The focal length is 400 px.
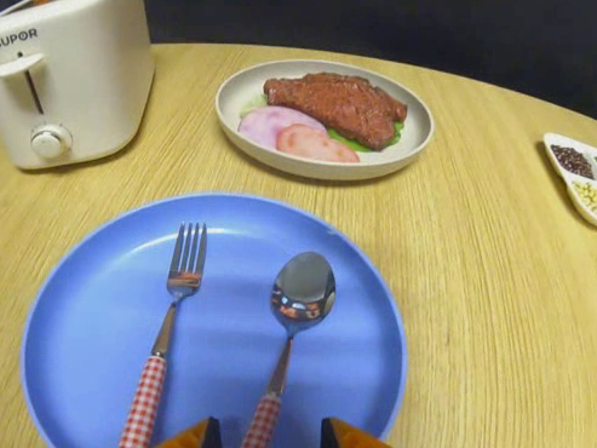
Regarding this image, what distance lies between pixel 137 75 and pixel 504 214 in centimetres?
35.8

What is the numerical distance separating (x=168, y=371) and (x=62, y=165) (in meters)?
0.245

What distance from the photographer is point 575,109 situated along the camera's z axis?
21.31 inches

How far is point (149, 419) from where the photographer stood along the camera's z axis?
0.149 m

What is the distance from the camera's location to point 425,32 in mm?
519

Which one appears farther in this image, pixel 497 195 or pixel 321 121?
pixel 321 121

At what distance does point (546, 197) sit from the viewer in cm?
32.7

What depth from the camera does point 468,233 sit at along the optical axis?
28.7cm

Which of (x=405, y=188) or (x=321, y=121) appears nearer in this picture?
(x=405, y=188)

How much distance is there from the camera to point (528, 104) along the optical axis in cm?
48.1

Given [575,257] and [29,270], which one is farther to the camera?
[575,257]

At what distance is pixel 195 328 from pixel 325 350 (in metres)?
0.073

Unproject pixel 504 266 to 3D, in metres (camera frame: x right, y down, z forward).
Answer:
(0.154, 0.033, 0.266)

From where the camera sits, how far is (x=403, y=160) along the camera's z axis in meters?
0.303

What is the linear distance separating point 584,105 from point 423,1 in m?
0.342

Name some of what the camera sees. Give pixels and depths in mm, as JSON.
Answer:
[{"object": "white toaster", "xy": [59, 74], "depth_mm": 233}, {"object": "fork", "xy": [165, 334], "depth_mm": 192}, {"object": "blue plate", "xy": [95, 320], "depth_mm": 197}, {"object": "spoon", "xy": [304, 289], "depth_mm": 215}]

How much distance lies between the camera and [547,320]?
23.6cm

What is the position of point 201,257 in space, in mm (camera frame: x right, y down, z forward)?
(-59, 23, 236)
